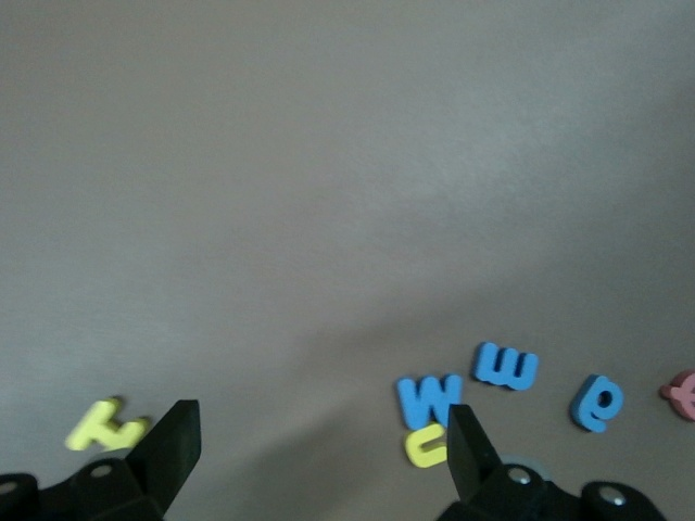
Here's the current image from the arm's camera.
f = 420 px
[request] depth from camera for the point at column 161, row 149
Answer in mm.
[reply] 254 mm.
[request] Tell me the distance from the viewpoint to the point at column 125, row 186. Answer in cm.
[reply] 25.2 cm.
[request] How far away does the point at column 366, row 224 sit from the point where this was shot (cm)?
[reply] 26.3 cm.
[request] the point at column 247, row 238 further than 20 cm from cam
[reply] Yes.
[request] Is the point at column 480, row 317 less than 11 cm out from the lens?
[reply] No.
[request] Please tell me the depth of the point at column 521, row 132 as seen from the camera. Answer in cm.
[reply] 27.6 cm.
